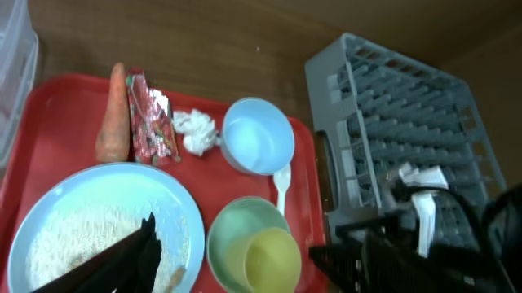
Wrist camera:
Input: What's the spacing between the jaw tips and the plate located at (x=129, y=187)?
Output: 10.9 inches
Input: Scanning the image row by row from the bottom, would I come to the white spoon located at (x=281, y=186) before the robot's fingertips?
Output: No
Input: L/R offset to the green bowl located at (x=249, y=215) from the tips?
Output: Left: 0.7 inches
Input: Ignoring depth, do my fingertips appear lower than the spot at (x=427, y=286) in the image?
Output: No
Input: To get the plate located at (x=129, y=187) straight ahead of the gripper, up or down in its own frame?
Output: Down
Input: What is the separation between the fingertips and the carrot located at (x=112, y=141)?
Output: 10.6 inches
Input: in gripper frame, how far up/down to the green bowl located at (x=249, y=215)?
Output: Down: 7.0 inches
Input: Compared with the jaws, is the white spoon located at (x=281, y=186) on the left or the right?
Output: Right
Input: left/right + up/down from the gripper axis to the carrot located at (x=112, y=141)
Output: Left: 6.7 inches, then down: 2.1 inches
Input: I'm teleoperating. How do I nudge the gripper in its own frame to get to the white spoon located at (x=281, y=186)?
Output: Right: 1.3 inches, then down: 6.7 inches, then forward: 11.1 inches
